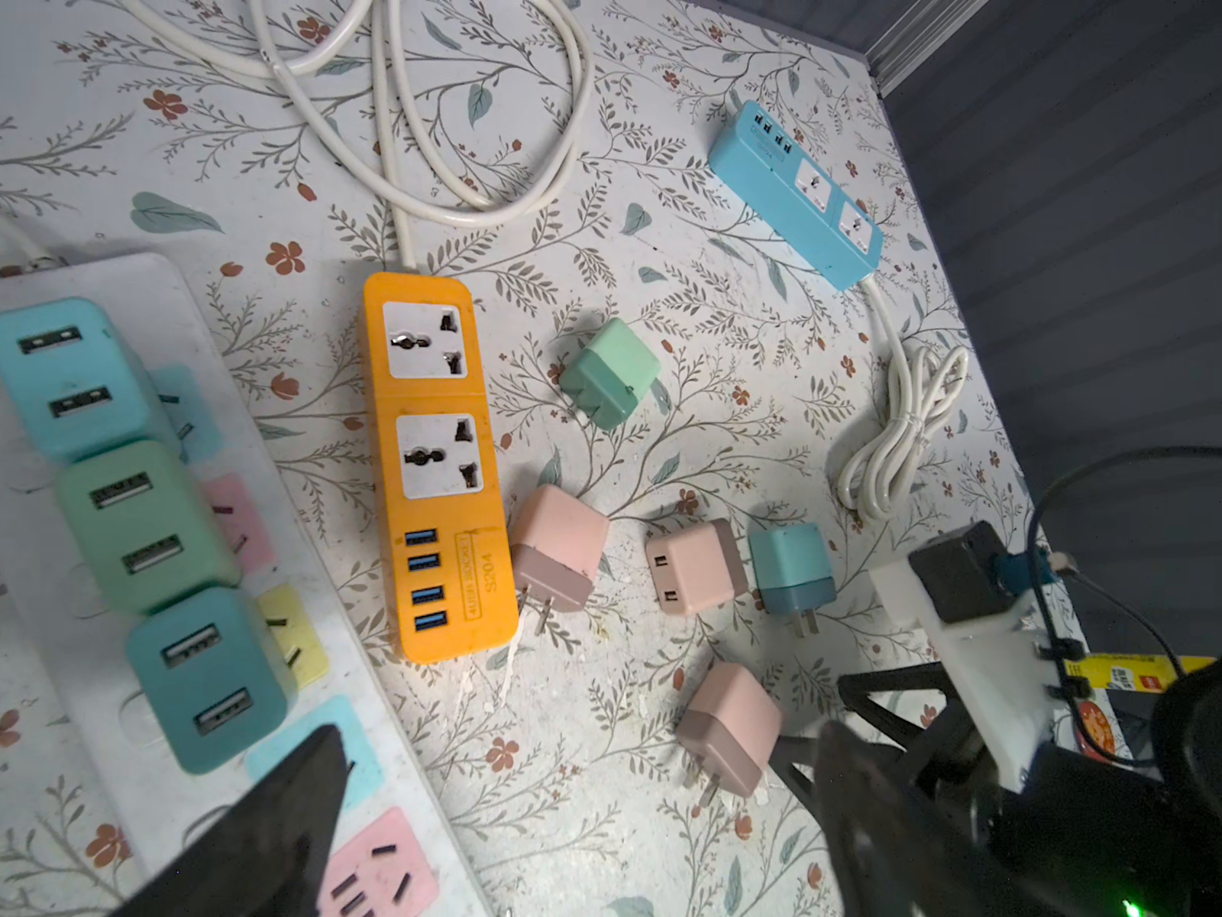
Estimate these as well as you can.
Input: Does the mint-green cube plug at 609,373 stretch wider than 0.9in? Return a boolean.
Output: True
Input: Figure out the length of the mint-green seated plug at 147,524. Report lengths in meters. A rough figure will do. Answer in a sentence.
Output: Along its longest axis, the mint-green seated plug at 147,524 measures 0.04m.
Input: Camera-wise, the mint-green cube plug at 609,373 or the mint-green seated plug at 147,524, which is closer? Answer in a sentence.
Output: Checking the mint-green cube plug at 609,373 against the mint-green seated plug at 147,524, the one with less depth is the mint-green seated plug.
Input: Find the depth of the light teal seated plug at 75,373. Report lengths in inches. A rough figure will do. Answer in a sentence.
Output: Looking through the camera, the light teal seated plug at 75,373 is about 5in away.
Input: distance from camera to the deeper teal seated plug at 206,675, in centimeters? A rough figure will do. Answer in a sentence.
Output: Along the camera's viewing axis, the deeper teal seated plug at 206,675 is 13cm out.
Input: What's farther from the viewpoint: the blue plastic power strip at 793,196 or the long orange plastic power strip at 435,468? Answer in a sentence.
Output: Between the blue plastic power strip at 793,196 and the long orange plastic power strip at 435,468, the more distant from the lens is the blue plastic power strip.
